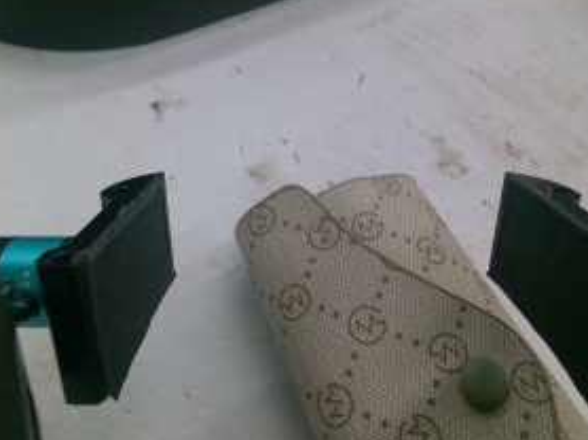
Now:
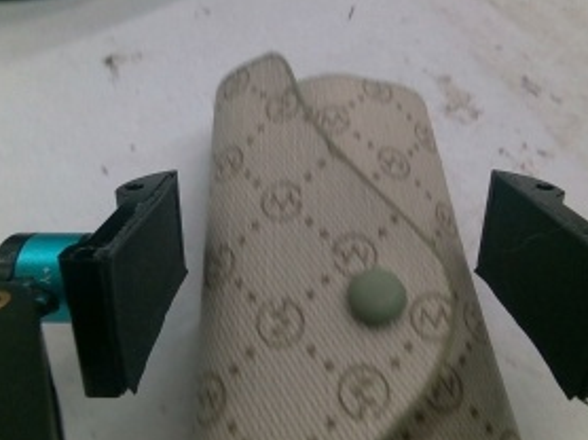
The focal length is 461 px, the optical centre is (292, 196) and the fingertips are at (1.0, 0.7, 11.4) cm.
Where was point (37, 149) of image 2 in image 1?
[91, 173]
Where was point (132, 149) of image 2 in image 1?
[171, 178]
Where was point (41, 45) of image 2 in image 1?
[99, 89]
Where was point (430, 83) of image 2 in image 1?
[426, 142]
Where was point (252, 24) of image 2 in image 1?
[277, 83]
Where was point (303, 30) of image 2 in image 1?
[320, 91]
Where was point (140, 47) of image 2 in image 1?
[182, 96]
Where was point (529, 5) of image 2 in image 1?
[515, 82]
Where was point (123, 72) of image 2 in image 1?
[167, 116]
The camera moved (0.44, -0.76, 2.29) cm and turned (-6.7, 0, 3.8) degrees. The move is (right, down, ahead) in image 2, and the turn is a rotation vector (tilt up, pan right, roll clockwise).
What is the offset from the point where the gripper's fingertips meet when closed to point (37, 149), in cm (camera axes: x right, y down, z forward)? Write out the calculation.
In image 1: (91, 173)
Lens distortion: small
With the camera's turn undone = (91, 173) rotated by (6.7, 0, -3.8) degrees = (86, 132)
Disparity in x = 86 - 37 = 49 px
Pixels from centre = 86 - 292 = -206 px
Depth = (focal length · move right - pixels from centre · move ahead) / disparity = (461 · 0.44 - (-206) · 2.29) / 49 = (202.84 - (-471.74)) / 49 = 674.58 / 49 = 13.8 cm
Right of the camera = (x - centre x) · depth / focal length = (37 - 292) · 13.8 / 461 = -7.6 cm
Down from the camera = (y - centre y) · depth / focal length = (149 - 196) · 13.8 / 461 = -1.4 cm
Offset = (right, down, depth) - fingertips = (-7.6, -1.4, 13.8) - (1.0, 0.7, 11.4) = (-8.6, -2.1, 2.4) cm
Between the fingers? no
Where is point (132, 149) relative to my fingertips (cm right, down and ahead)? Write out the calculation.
In image 1: (171, 178)
Lens distortion: small
With the camera's turn undone = (171, 178) rotated by (6.7, 0, -3.8) degrees = (167, 132)
Disparity in x = 167 - 132 = 35 px
Pixels from centre = 167 - 292 = -125 px
Depth = (focal length · move right - pixels from centre · move ahead) / disparity = (461 · 0.44 - (-125) · 2.29) / 35 = (202.84 - (-286.25)) / 35 = 489.09 / 35 = 14.0 cm
Right of the camera = (x - centre x) · depth / focal length = (132 - 292) · 14.0 / 461 = -4.9 cm
Down from the camera = (y - centre y) · depth / focal length = (149 - 196) · 14.0 / 461 = -1.4 cm
Offset = (right, down, depth) - fingertips = (-4.9, -1.4, 14.0) - (1.0, 0.7, 11.4) = (-5.9, -2.1, 2.6) cm
Between the fingers? no
